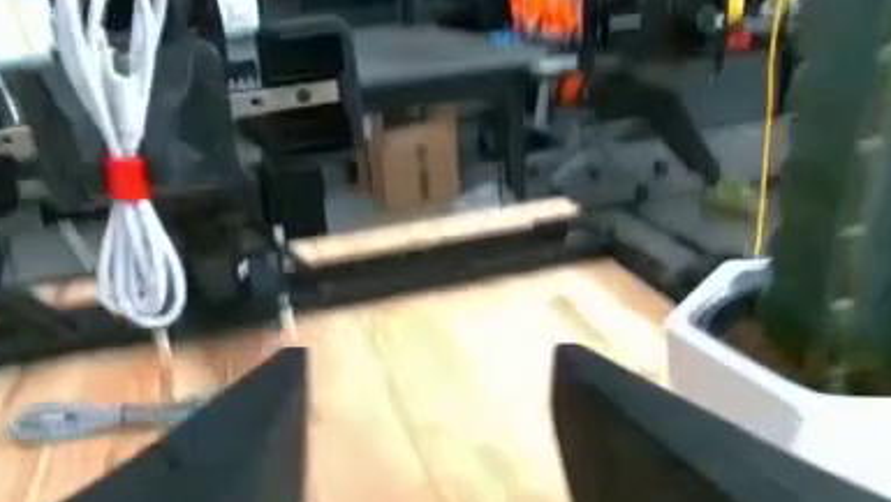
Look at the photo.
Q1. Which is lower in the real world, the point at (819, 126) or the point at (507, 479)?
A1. point at (507, 479)

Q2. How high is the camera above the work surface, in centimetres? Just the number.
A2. 31.1

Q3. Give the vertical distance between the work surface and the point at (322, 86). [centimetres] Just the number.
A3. 25.0

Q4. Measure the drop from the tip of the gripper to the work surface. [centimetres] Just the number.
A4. 25.0

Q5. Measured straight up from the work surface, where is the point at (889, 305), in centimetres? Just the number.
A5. 16.6

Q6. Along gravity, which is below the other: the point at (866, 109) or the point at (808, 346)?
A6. point at (808, 346)

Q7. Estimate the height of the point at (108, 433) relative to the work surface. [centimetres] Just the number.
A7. 0.0

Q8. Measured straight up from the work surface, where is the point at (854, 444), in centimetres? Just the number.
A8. 13.5

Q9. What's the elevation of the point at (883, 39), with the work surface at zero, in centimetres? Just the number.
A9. 26.2

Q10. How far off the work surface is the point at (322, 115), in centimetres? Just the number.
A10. 23.8

